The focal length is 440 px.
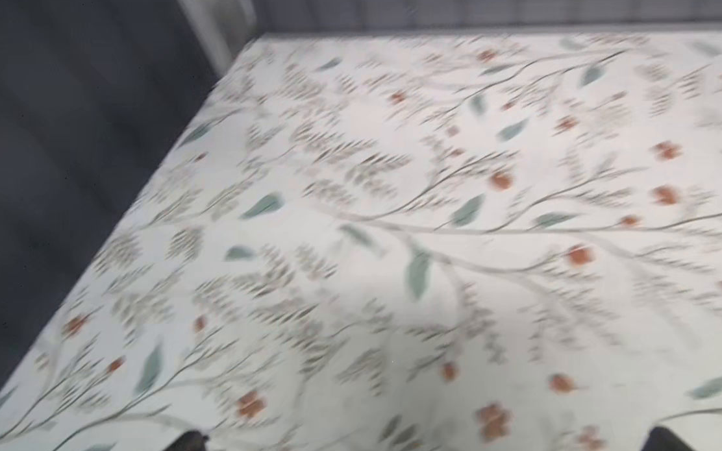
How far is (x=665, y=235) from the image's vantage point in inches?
9.49

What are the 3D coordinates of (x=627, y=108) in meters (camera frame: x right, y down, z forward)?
(0.205, -0.084, 0.306)

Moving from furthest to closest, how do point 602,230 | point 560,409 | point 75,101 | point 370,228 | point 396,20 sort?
point 396,20, point 75,101, point 370,228, point 602,230, point 560,409

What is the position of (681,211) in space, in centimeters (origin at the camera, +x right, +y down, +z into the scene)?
(20.1, -0.8, 24.7)

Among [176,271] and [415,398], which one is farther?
[176,271]

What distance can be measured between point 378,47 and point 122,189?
0.265 meters

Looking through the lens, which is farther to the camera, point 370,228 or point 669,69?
point 669,69

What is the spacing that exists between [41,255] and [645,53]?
504mm

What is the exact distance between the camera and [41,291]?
14.59 inches

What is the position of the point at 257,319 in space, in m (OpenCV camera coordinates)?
(-0.060, 0.052, 0.279)

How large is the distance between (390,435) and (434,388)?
1.17 inches

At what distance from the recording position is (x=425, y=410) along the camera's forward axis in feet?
0.729

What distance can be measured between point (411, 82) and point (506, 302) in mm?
216

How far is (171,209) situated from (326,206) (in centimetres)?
12.3

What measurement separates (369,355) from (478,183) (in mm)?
133

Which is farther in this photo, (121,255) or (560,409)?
(121,255)

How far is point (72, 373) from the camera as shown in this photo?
0.289 meters

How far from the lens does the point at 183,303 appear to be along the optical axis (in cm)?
29.9

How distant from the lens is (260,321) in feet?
0.910

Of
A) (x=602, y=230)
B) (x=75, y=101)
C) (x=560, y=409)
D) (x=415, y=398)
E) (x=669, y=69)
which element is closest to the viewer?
(x=560, y=409)

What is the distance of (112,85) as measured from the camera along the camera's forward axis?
0.411 meters

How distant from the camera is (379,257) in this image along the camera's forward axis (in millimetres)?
283

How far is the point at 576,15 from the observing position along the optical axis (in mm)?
409
